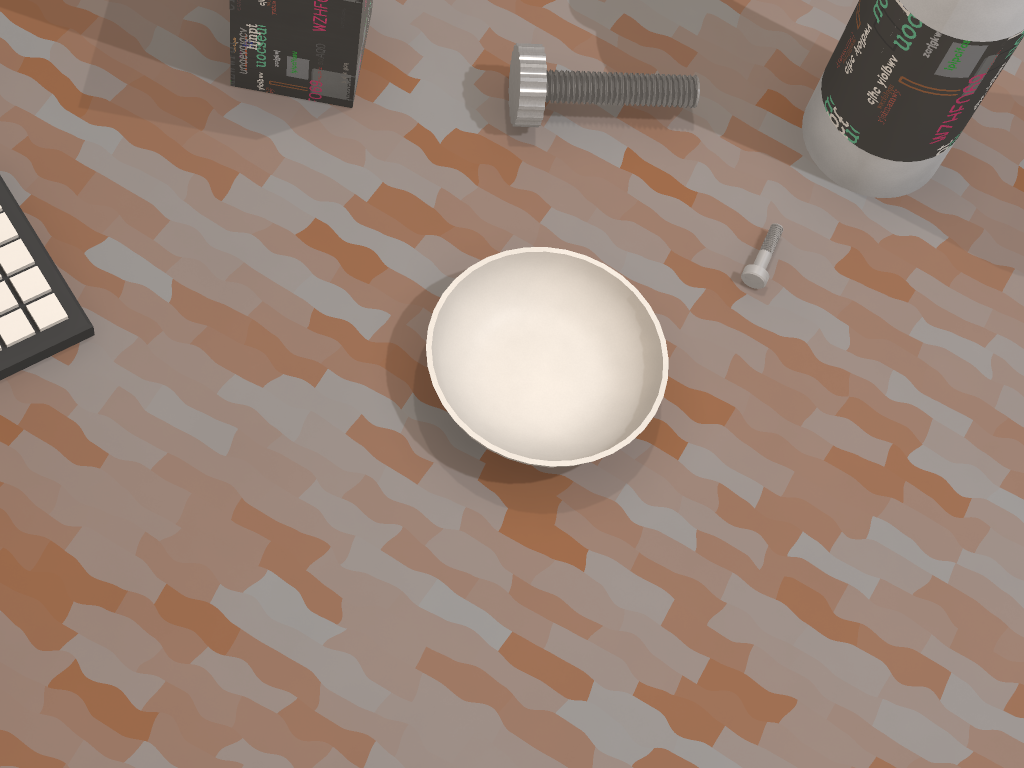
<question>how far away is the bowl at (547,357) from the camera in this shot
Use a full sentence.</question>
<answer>Seen from the camera, the bowl at (547,357) lies at a depth of 0.975 meters.</answer>
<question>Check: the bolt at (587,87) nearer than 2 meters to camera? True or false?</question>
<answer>true</answer>
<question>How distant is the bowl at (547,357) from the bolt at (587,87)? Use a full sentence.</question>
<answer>The direct distance between the bolt at (587,87) and the bowl at (547,357) works out to 0.167 meters.</answer>
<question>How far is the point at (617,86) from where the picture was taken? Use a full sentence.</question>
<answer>The point at (617,86) is at a depth of 1.029 meters.</answer>
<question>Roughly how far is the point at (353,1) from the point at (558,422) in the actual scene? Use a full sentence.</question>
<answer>The real-world distance between the point at (353,1) and the point at (558,422) is approximately 0.252 meters.</answer>
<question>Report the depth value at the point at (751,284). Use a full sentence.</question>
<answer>From the viewpoint of this photo, the point at (751,284) is 1.014 meters away.</answer>
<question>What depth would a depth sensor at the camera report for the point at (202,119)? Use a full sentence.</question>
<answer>The point at (202,119) appears at a camera distance of 1.016 meters.</answer>
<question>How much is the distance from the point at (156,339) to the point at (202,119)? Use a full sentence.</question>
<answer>The point at (156,339) and the point at (202,119) sit about 0.145 meters from each other.</answer>
